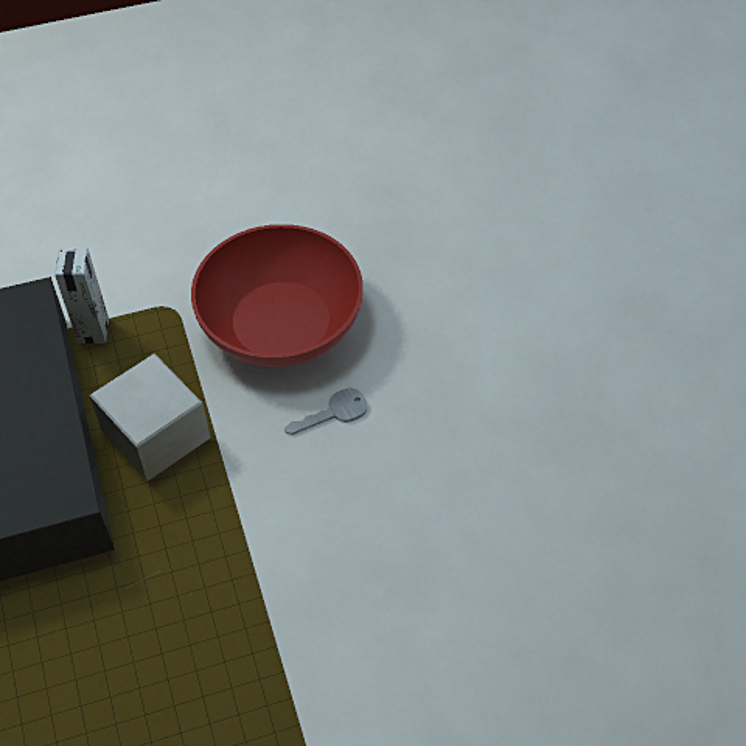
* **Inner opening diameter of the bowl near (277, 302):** 10.8 cm
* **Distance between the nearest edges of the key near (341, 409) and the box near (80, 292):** 14.3 cm
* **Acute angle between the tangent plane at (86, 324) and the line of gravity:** 0°
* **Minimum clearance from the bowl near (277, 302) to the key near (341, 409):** 2.7 cm
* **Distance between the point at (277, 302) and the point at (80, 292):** 13.5 cm
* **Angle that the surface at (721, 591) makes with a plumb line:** 90°
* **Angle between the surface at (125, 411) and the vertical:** 90°
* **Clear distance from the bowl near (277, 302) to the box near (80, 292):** 6.1 cm
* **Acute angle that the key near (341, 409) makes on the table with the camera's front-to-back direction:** 66°
